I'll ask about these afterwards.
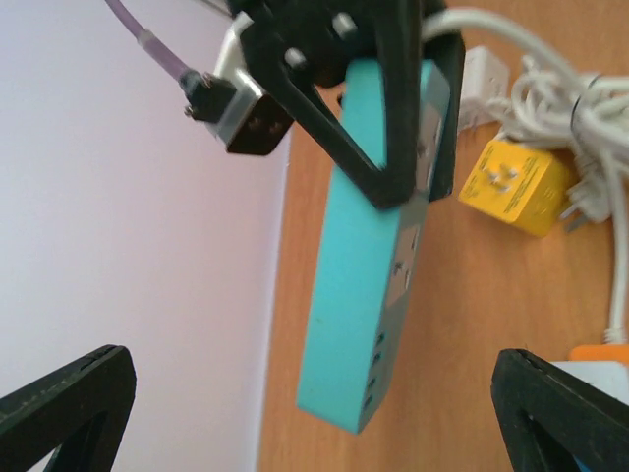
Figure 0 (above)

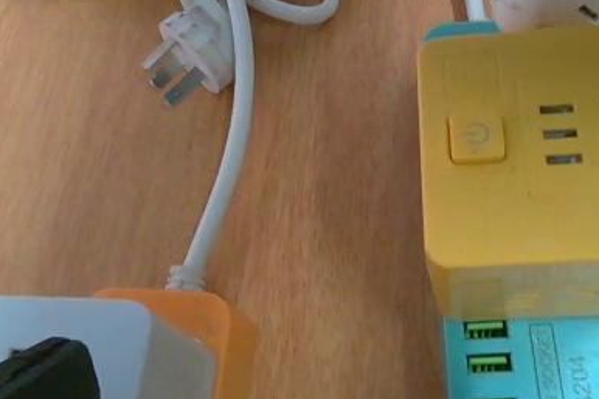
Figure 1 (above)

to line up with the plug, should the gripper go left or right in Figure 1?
left

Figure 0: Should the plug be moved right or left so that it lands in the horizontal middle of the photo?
left

